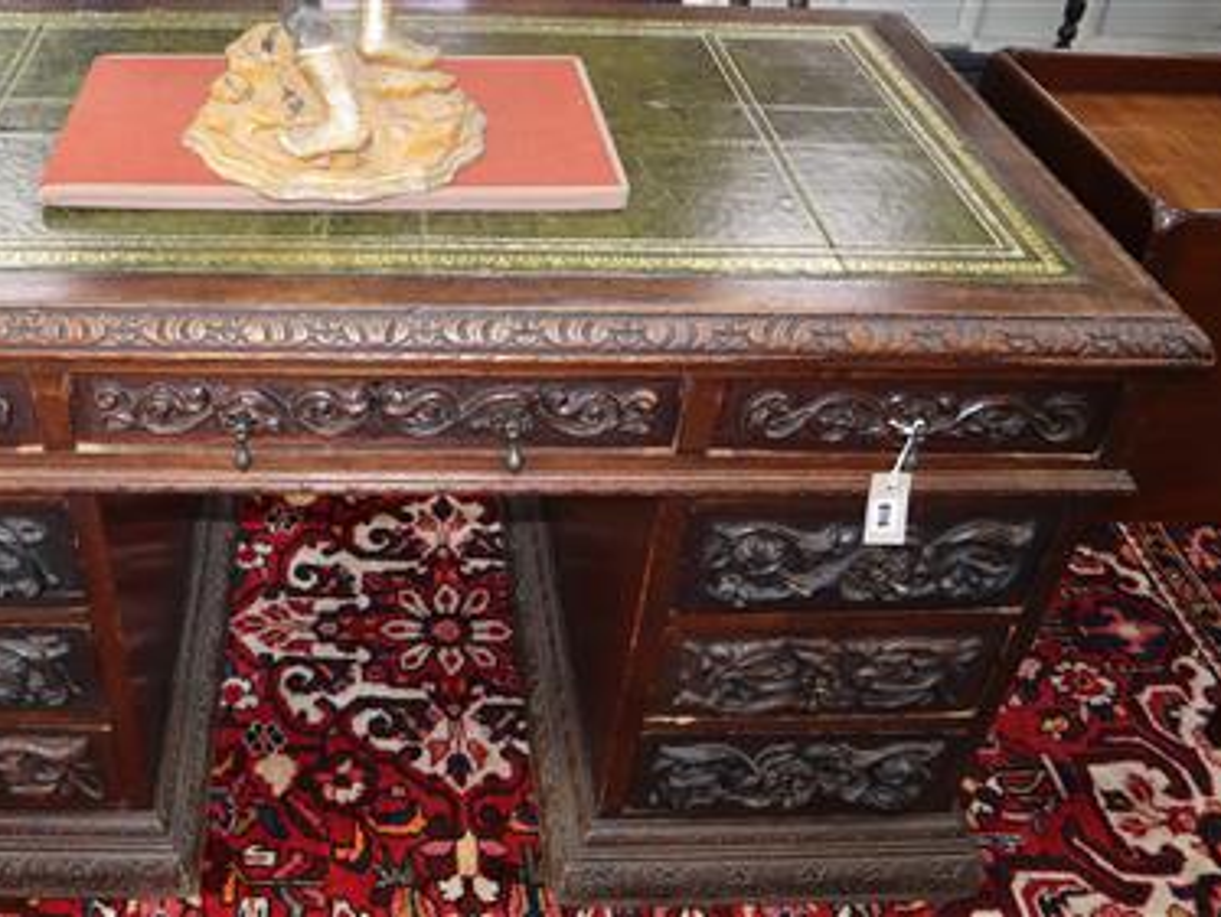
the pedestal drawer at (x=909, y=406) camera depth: 49.7 in
